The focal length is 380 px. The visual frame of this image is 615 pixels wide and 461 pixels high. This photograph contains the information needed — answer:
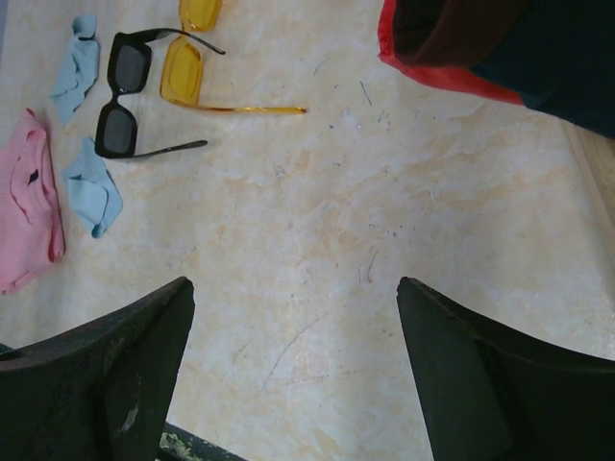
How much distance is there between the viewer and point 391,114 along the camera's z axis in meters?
0.295

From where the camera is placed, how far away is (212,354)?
371 mm

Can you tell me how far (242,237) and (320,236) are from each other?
8.5 cm

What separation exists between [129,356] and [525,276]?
237mm

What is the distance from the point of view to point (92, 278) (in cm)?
48.5

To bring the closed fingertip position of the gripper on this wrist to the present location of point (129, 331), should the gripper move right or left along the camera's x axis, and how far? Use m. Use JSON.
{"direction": "left", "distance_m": 0.041}

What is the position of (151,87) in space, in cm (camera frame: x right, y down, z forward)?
(-18.9, -17.7, 45.2)

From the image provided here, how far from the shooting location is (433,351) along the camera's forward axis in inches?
4.35

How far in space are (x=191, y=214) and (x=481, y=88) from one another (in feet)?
1.034

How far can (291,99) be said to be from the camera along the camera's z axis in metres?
0.346

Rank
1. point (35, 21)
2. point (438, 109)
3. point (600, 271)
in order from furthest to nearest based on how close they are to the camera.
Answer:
point (35, 21), point (438, 109), point (600, 271)

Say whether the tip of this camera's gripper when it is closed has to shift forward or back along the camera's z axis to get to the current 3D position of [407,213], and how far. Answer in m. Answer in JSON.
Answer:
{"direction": "forward", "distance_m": 0.134}

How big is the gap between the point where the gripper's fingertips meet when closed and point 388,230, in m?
0.157

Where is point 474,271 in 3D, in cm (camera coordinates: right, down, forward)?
(11.4, 2.6, 25.7)

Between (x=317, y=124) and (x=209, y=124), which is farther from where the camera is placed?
(x=209, y=124)

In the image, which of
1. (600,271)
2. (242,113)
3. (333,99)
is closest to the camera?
(600,271)

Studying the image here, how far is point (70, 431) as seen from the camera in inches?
2.75

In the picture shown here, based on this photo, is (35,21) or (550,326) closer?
(550,326)

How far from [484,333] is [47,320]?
618 millimetres

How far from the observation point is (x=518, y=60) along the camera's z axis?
0.095 meters

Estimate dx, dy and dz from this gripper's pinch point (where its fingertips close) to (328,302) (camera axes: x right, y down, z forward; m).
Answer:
(0.021, 0.036, 0.163)

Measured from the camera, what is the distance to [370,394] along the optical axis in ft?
0.942

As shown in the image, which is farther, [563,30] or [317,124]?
[317,124]

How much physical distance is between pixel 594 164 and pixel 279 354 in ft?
0.867

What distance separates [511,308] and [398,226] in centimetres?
9.5

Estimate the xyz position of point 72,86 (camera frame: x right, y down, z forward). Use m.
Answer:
(-0.341, -0.213, 0.540)

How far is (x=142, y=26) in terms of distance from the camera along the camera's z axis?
0.470 meters
